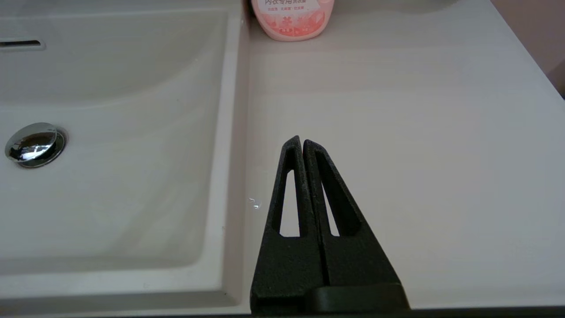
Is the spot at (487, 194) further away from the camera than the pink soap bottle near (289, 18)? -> No.
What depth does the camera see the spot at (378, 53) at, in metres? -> 0.315 metres.
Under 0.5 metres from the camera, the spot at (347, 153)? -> Yes.
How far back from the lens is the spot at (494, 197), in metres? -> 0.220 metres.
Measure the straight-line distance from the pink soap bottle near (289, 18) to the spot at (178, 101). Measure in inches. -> 5.8 inches.
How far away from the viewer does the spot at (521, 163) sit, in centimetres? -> 23.6 centimetres.
